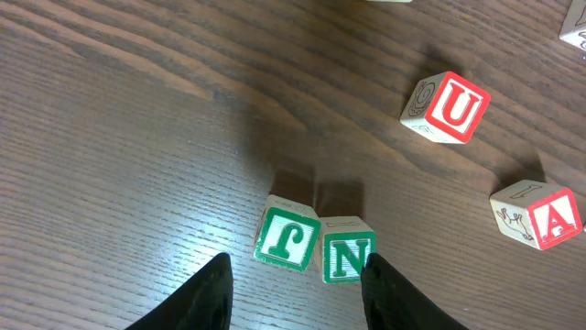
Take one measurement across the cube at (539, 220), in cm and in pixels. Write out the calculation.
Actual span ≈ 4.3 cm
Endpoints: (523, 180), (551, 247)
Span in pixels = sqrt((551 - 523)^2 + (247 - 180)^2) = 73 px
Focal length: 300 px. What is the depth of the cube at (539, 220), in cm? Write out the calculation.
Distance = focal length * actual span / span in pixels = 300 * 4.3 / 73 = 17.7 cm
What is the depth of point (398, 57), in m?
0.18
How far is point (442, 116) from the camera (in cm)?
16.0
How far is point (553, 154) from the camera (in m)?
0.20
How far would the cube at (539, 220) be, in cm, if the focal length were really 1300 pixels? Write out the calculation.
Distance = focal length * actual span / span in pixels = 1300 * 4.3 / 73 = 76.6 cm
